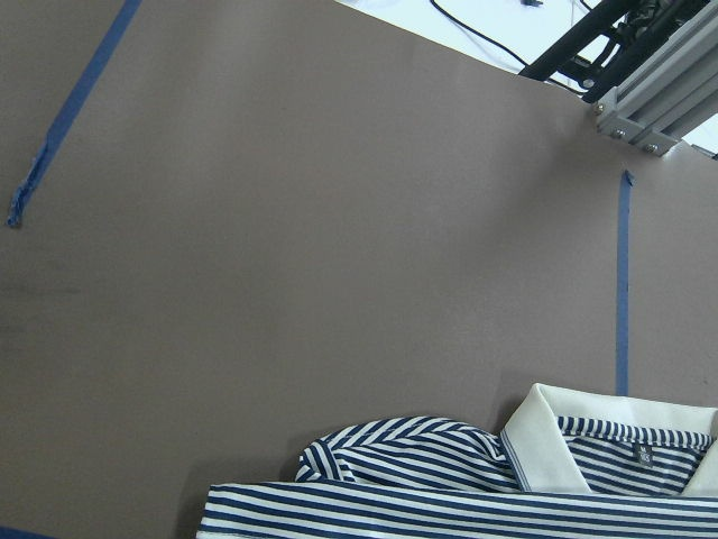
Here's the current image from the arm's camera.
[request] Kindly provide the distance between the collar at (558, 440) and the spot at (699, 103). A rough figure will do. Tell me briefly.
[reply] Roughly 11 inches in a straight line.
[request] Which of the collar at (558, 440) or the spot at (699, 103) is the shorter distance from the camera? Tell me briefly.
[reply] It's the collar at (558, 440).
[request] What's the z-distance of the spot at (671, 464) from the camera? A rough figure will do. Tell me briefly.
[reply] The camera is 13 inches from the spot at (671, 464).
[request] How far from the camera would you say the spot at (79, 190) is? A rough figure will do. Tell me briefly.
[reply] Estimated at 12 inches.
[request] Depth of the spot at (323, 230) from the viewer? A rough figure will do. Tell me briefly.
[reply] Maybe 13 inches.
